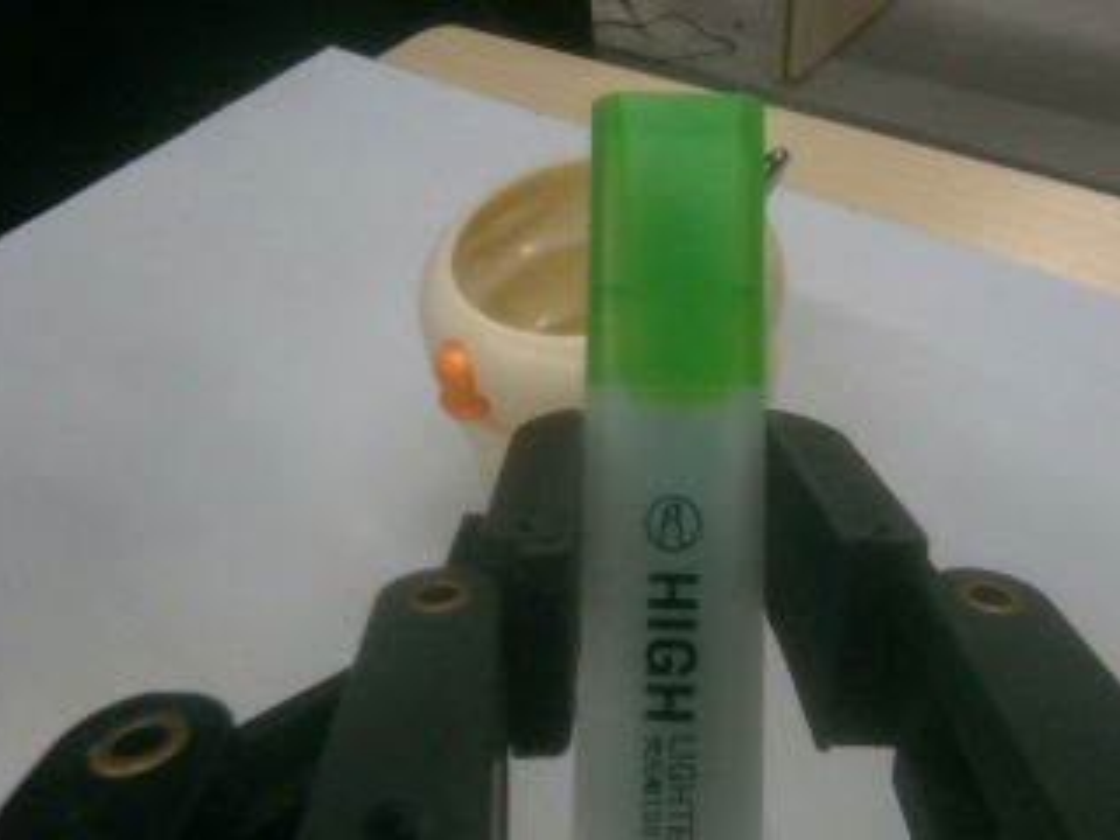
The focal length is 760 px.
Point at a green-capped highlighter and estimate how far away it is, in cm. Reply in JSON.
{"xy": [673, 369], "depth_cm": 8.0}
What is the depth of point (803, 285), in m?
0.33
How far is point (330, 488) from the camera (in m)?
0.29
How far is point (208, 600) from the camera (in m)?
0.26
